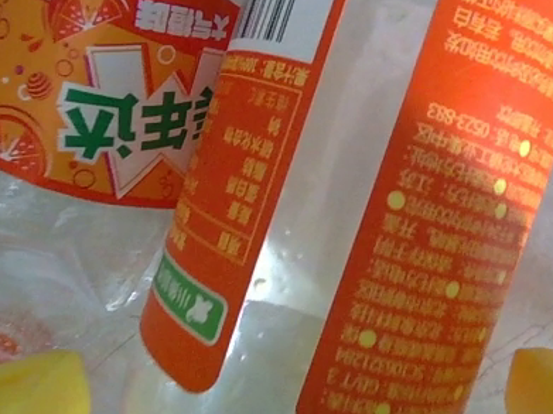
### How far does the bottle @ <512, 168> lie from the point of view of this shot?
Roughly 7.3 centimeters

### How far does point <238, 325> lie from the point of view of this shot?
Roughly 7.5 centimeters

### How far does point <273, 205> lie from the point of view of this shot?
Roughly 7.3 centimeters

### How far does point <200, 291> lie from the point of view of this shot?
Roughly 7.9 centimeters

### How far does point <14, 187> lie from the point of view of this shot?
Roughly 9.3 centimeters

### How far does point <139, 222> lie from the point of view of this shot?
Roughly 10.2 centimeters

